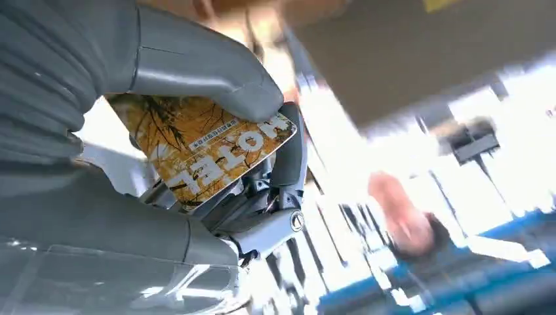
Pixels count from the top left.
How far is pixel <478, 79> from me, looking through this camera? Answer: 23 cm
